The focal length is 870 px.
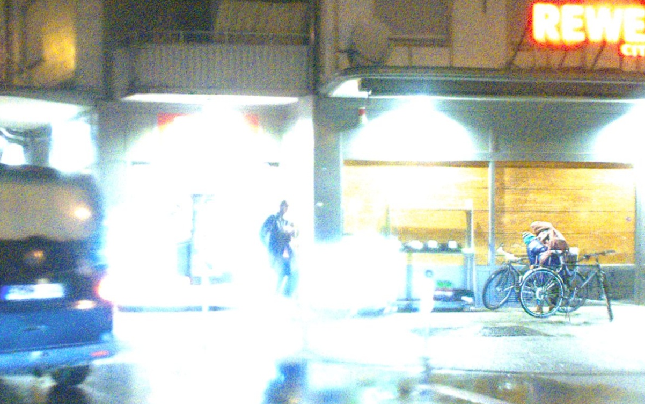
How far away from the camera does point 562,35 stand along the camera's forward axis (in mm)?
13515

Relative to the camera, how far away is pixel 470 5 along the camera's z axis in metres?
15.4

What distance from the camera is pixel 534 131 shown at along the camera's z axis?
50.6 ft

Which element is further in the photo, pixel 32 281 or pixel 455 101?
pixel 455 101

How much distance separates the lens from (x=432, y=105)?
15.1 metres

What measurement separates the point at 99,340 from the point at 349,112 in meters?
8.47

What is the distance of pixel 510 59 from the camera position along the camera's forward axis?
1490 cm

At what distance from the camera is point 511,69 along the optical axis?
13.3 m

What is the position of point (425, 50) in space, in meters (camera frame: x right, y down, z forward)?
(1.79, -2.51, 15.26)

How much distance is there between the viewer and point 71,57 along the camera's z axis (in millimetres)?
15177

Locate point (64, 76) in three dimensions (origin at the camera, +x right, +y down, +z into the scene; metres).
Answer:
(-4.68, -2.18, 15.49)

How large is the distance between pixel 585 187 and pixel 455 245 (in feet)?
8.59

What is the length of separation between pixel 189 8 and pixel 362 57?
359 cm

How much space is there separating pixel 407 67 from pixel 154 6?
212 inches

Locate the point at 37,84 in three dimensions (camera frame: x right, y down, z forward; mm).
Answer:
(-5645, -2219, 16890)

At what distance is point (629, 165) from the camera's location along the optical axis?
15.7 meters

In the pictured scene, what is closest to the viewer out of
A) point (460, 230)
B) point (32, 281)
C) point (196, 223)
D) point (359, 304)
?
point (32, 281)

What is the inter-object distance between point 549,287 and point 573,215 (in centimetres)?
222

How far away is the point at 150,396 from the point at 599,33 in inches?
367

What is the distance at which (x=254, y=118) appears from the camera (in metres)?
15.6

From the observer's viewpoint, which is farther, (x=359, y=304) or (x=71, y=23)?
(x=71, y=23)

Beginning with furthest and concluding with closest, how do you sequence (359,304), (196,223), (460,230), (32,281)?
(196,223), (460,230), (359,304), (32,281)

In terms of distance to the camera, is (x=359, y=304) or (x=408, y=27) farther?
(x=408, y=27)
